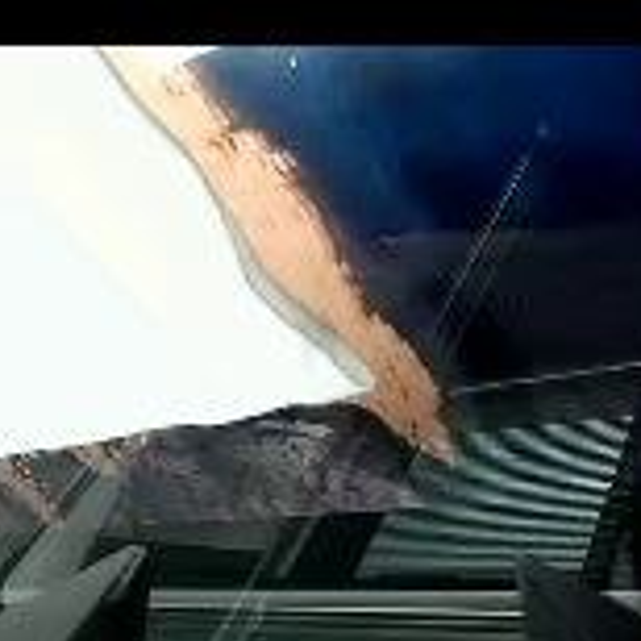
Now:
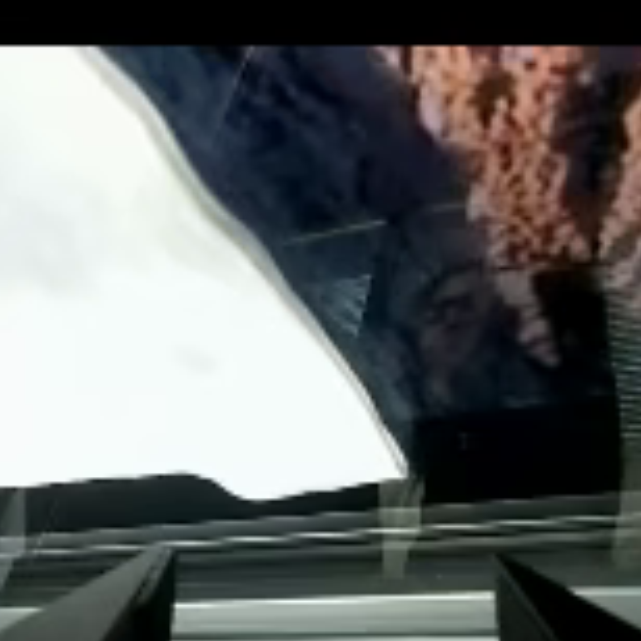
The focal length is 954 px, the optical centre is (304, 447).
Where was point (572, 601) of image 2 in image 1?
on the gripper
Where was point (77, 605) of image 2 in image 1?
on the gripper
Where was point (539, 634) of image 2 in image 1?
on the gripper
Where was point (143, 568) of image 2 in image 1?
on the gripper
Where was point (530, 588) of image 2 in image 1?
on the gripper
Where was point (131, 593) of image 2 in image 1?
on the gripper
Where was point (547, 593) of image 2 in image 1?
on the gripper
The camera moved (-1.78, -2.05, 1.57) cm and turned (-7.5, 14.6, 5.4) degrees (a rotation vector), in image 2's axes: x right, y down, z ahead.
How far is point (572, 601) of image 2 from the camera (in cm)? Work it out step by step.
Match in image 1: it moves with the camera, so can't triangulate
Depth by eye ≈ 14.2 cm
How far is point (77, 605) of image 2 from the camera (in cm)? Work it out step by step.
Match in image 1: it moves with the camera, so can't triangulate
Depth by eye ≈ 13.7 cm
